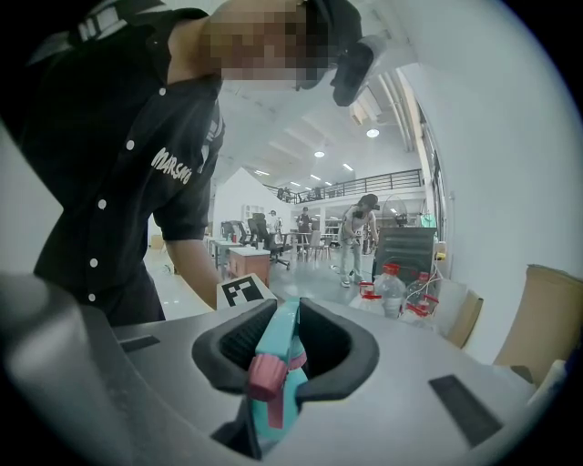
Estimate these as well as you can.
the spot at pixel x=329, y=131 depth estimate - 4.324 metres.
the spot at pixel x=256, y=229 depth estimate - 2.940 metres.
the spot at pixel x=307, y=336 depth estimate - 0.081 metres.
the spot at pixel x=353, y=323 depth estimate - 0.060 metres.
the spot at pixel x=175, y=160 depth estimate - 0.187 metres.
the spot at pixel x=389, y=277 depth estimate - 0.918 metres.
